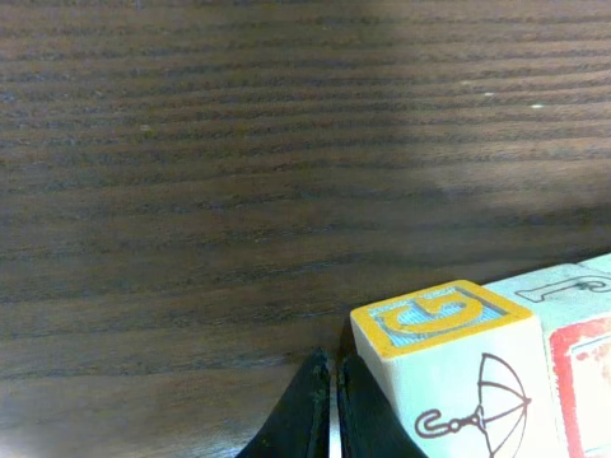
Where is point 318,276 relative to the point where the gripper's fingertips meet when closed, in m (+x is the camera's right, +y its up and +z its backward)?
(-0.003, 0.023, -0.001)

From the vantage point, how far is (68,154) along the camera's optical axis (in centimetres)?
8.7

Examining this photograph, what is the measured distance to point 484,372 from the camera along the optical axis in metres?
0.073

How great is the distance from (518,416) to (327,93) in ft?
0.252

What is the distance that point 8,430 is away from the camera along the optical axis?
0.300 feet

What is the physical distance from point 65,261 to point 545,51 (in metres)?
0.121

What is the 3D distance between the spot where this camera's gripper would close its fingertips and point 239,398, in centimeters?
2.2

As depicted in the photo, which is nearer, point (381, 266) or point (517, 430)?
point (517, 430)

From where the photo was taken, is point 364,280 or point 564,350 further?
point 364,280

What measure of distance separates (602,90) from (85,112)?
123 mm

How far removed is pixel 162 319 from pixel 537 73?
0.107m

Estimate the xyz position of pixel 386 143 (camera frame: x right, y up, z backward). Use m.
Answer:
(0.019, 0.020, -0.095)

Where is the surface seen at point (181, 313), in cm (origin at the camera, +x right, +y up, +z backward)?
(-2.7, -1.9, -9.3)

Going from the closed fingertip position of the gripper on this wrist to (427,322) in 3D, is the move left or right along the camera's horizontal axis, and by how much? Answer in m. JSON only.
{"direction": "right", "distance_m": 0.018}

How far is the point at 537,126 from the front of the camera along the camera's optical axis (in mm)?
99

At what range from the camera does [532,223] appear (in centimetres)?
10.2

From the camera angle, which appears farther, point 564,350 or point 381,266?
point 381,266

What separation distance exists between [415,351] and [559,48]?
84mm

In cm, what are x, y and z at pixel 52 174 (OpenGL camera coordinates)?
(-5.1, 1.1, -8.7)

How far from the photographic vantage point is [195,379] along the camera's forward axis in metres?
0.095

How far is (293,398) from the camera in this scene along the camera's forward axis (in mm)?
71

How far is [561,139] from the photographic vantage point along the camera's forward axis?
0.100m

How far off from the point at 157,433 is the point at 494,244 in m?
0.092

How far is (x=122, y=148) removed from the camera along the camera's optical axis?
88mm
